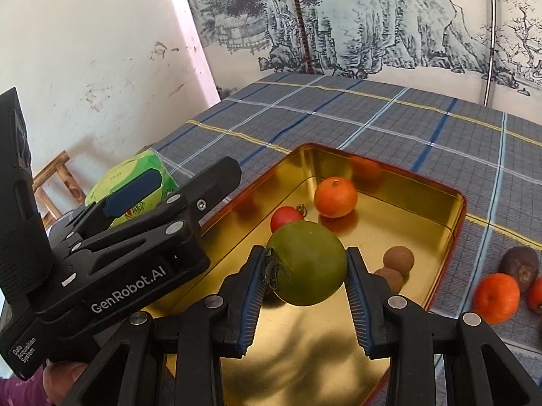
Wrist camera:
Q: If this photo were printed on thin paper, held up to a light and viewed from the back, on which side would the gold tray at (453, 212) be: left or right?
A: Left
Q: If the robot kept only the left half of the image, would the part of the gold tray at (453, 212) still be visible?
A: No
